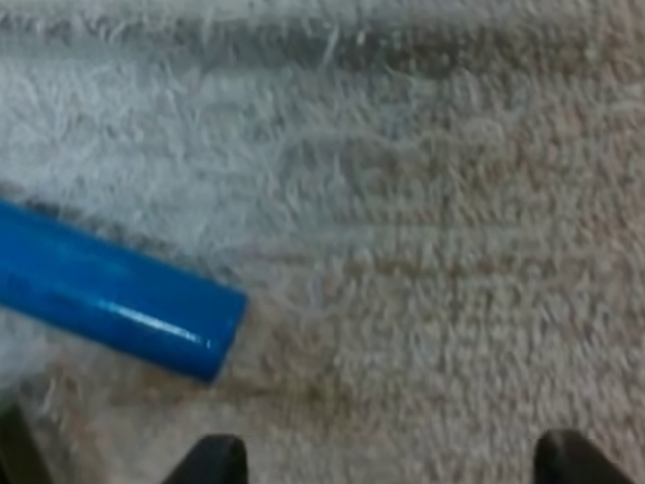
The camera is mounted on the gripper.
depth of pixel (319, 397)
Tell me briefly.
Judging by eye, pixel (319, 397) is 17.9 cm from the camera.

Camera distance of pixel (84, 319)? Tell me briefly.
The scene depth at pixel (84, 319) is 16.4 cm.

What's the z-distance of pixel (596, 89) from the camera? Tell me briefly.
The scene depth at pixel (596, 89) is 17.2 cm.

How far into the scene is pixel (555, 405), counting from the camera? Tell me briefly.
From the lens, pixel (555, 405) is about 17.7 cm away.

From pixel (319, 397), how far is pixel (349, 209)? Answer in a sentence.
The direct distance between pixel (319, 397) and pixel (349, 209) works out to 3.7 cm.

How much distance separates the camera from pixel (124, 39)? Tell me briefly.
Looking through the camera, pixel (124, 39) is about 17.3 cm away.

Depth to pixel (349, 209), please. Tell me briefly.
Along the camera's viewing axis, pixel (349, 209) is 17.5 cm out.

